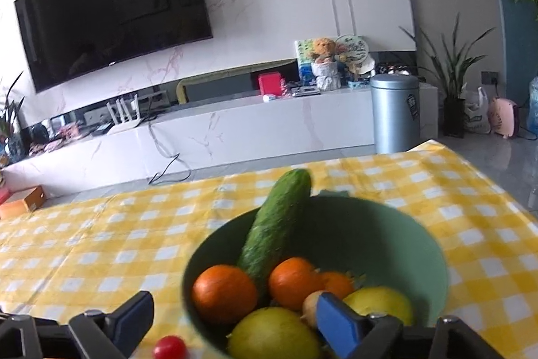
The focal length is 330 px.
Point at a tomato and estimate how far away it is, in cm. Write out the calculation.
Position in the image: (171, 350)
Endpoints: (154, 345), (188, 358)
Span in pixels = sqrt((188 - 154)^2 + (358 - 345)^2) = 36 px
Real span: about 3.0 cm
Depth = focal length * real span / span in pixels = 330 * 3.0 / 36 = 27.5 cm
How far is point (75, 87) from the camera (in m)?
1.853
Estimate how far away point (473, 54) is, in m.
1.561
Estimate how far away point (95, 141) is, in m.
1.774
